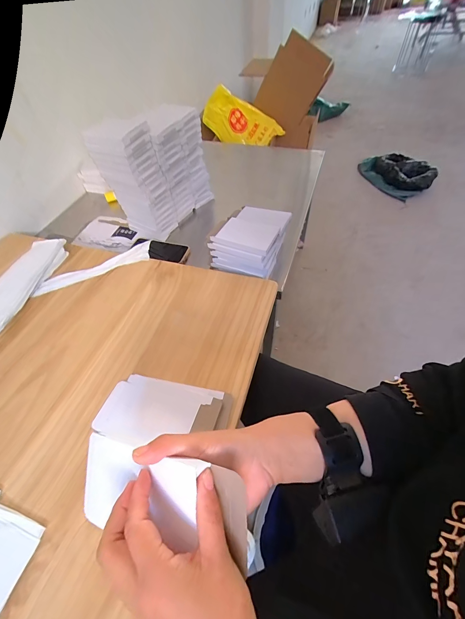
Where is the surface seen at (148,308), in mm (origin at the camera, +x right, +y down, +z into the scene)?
(-180, -2, 595)

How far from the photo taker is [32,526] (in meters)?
0.36

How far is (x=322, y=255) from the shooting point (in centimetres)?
143.9

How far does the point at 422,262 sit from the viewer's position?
1436 millimetres

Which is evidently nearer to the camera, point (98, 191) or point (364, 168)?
point (98, 191)

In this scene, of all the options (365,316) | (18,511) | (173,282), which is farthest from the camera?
(365,316)

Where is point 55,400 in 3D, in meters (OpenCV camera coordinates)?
(-0.309, 0.159, 0.486)

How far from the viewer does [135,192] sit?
0.71 metres

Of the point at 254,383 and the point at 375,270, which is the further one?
the point at 375,270

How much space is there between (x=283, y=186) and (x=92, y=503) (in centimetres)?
104.5

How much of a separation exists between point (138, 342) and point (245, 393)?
0.755 ft

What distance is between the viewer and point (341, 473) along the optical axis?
250 mm

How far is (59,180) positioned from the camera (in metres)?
0.96

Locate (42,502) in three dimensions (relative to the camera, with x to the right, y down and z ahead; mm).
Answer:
(-258, 263, 378)

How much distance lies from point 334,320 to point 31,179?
1.20 meters

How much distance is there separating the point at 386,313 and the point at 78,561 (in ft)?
4.30

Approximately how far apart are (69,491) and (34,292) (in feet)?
1.48

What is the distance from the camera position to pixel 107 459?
0.28m

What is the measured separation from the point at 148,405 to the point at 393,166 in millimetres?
2017

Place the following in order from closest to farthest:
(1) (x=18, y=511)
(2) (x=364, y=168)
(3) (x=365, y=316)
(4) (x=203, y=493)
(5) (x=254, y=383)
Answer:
(4) (x=203, y=493) < (1) (x=18, y=511) < (5) (x=254, y=383) < (3) (x=365, y=316) < (2) (x=364, y=168)

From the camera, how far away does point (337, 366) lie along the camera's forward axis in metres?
1.05

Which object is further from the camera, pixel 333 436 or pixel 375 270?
pixel 375 270

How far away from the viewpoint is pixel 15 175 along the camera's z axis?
796 mm
